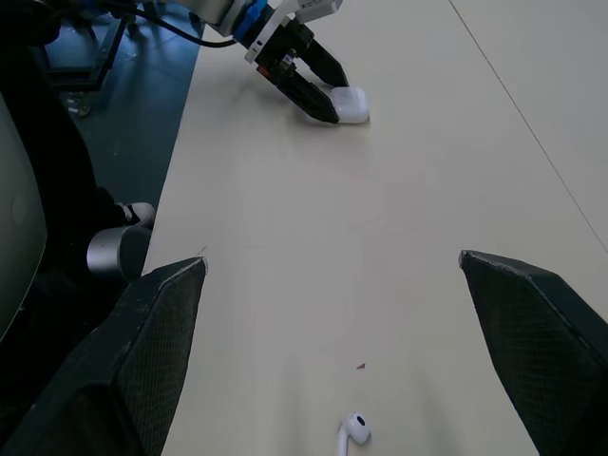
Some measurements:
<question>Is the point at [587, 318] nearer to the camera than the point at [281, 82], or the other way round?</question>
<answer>the point at [587, 318]</answer>
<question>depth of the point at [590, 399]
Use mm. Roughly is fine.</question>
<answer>59 millimeters</answer>
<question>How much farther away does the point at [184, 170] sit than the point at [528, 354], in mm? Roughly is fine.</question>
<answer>264 millimeters</answer>
